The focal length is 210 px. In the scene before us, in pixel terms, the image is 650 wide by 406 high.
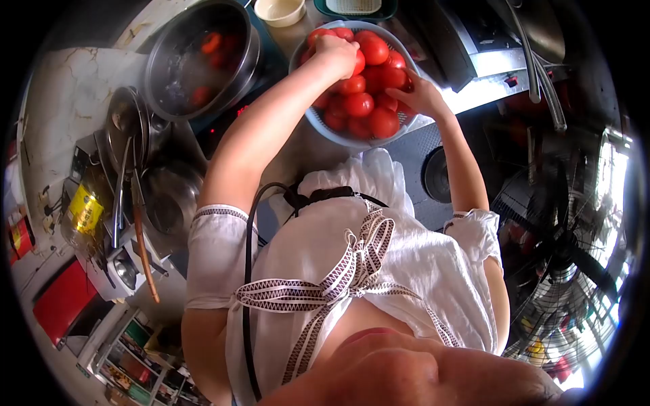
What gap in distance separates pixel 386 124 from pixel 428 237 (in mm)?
269

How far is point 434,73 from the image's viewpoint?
0.470 metres

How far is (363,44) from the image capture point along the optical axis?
0.322m

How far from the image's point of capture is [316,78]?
0.232 metres

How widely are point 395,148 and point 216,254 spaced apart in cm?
127.6

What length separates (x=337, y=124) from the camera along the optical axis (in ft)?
1.549

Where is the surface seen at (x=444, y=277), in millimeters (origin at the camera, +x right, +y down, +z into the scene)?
(127, 75, 182)

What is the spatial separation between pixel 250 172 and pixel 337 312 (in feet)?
0.583

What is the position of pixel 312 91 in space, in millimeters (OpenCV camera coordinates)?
(-14, -145, 237)

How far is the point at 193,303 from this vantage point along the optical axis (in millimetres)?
151

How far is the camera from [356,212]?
0.847 feet

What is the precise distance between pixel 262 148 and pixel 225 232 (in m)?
0.107

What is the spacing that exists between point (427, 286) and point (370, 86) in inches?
15.46

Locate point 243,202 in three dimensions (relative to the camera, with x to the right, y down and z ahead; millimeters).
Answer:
(-90, -4, 222)

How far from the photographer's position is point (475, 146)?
120.2 cm

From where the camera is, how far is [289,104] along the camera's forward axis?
0.739ft

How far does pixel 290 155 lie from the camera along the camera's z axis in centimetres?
57.1
